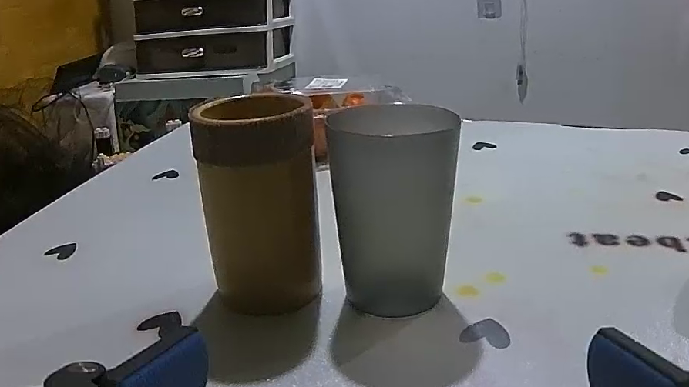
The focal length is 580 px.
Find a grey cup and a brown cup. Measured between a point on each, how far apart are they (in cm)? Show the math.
Grey cup: at (392, 155), depth ≈ 29.9 cm
Brown cup: at (251, 141), depth ≈ 29.4 cm
Gap in the image plane ≈ 7.4 cm
Depth gap = 29.9 - 29.4 = 0.5 cm
Distance = √(gap in the image plane² + depth gap²) = √(7.4² + 0.5²) = 7.4 cm
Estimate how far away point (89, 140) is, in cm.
107.8
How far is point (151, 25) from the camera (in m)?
1.15
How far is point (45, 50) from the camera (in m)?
1.15
